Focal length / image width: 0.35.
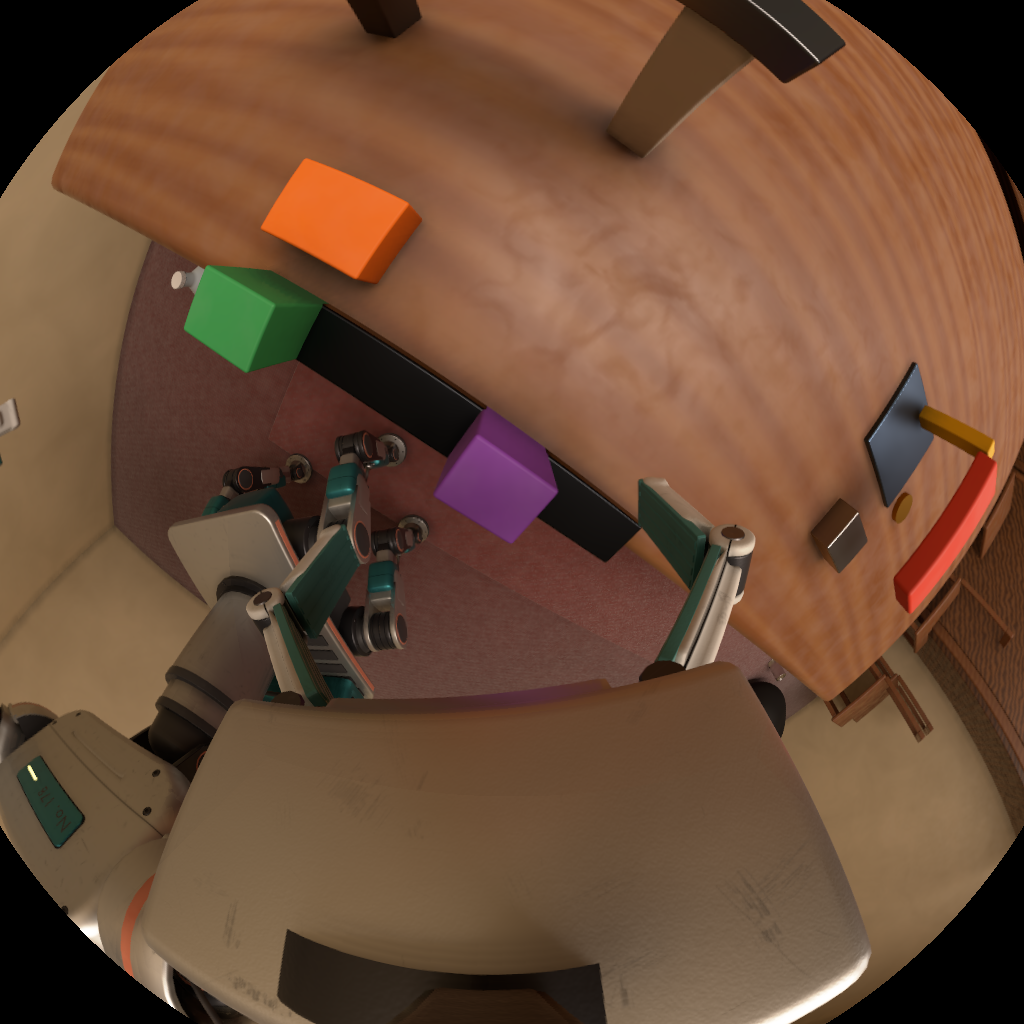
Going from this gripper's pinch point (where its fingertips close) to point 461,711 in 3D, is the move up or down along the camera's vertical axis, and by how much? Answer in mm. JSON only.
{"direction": "down", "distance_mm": 25}

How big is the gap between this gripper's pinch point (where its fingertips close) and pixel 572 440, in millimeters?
94

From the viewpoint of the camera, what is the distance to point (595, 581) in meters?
1.209

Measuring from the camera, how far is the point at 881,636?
0.401 meters

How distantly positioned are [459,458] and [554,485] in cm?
4.9

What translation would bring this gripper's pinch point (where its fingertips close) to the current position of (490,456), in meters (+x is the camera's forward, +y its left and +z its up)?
(-0.004, 0.000, 0.032)

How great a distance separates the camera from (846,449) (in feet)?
0.754

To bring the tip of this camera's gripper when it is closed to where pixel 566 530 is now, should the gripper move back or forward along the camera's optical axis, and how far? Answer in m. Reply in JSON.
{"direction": "forward", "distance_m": 0.078}

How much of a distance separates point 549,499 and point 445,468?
2.34 inches

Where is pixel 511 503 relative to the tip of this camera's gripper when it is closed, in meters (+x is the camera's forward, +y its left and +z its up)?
(0.008, -0.010, 0.010)

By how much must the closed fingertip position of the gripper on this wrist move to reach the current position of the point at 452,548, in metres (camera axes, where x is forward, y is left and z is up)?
(0.961, 0.178, -0.110)

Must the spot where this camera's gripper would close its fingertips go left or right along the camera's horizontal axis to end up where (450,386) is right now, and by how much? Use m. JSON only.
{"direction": "left", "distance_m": 0.026}

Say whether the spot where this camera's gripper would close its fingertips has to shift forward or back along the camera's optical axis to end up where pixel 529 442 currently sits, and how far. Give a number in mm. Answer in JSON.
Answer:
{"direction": "forward", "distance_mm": 43}

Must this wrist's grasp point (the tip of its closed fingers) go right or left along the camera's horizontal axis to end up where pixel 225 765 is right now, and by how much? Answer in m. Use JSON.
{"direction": "left", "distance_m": 0.038}

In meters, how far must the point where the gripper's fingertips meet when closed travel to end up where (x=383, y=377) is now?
0.111

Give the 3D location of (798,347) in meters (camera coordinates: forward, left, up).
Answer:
(0.192, -0.215, 0.123)

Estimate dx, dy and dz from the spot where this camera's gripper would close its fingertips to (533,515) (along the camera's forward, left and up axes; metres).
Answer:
(0.011, -0.021, 0.004)

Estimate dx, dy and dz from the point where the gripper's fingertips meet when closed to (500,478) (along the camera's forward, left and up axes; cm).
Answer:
(0.1, -0.5, 2.2)

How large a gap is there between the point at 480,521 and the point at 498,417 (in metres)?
0.069

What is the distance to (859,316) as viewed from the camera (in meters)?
0.170
